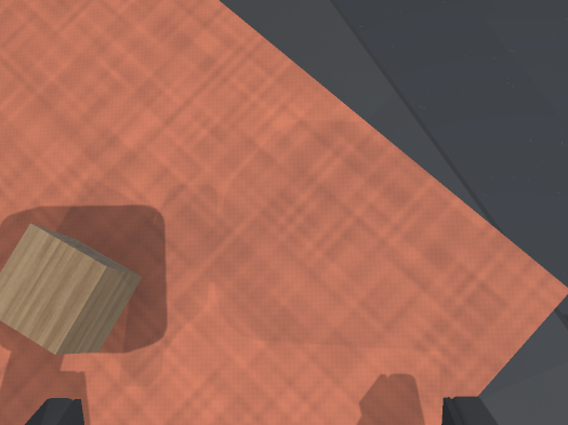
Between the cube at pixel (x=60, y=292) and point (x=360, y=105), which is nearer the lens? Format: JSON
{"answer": "cube at pixel (x=60, y=292)"}
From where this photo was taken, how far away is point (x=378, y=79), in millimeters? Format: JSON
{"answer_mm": 177}
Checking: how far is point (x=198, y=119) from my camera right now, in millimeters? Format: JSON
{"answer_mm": 181}
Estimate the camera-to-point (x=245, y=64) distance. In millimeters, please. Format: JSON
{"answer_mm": 183}
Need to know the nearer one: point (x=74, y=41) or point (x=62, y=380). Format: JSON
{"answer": "point (x=62, y=380)"}
